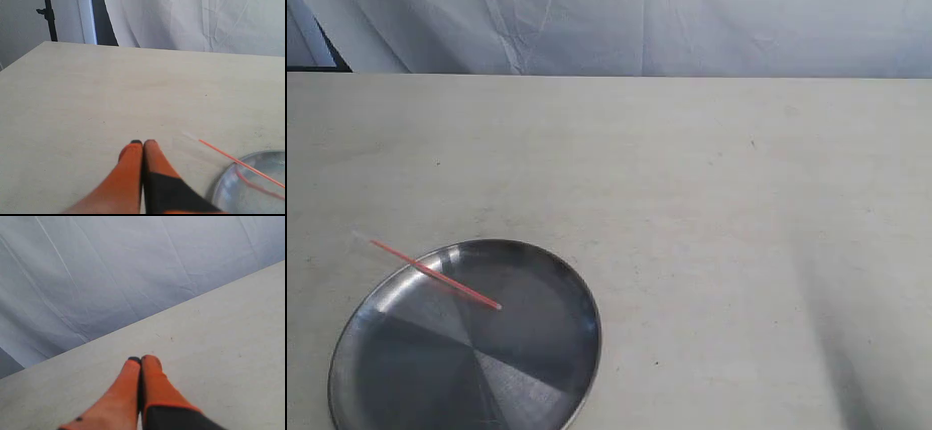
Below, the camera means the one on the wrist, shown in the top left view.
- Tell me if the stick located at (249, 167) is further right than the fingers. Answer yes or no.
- yes
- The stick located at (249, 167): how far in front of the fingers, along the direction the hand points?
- 15 cm
